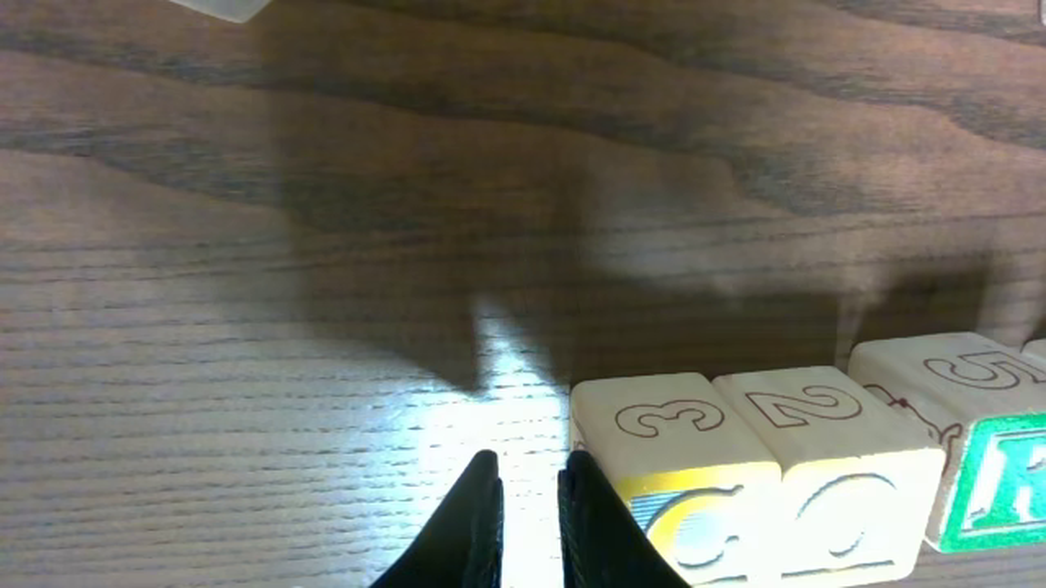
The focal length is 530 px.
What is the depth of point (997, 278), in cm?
11.4
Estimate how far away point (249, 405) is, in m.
0.104
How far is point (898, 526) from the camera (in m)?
0.092
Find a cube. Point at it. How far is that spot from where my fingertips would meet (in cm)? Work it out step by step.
Where the fingertips would meet: at (520, 482), depth ~ 9.5 cm
Cube: at (950, 378), depth ~ 10.0 cm
Forward = object depth - fingertip depth = 10.0 - 9.5 = 0.5 cm
Right of the fingertips ~ 8.2 cm
Down from the fingertips ~ -1.8 cm
Total distance = sqrt(forward**2 + right**2 + down**2) = sqrt(0.5**2 + 8.2**2 + (-1.8)**2) = 8.4 cm
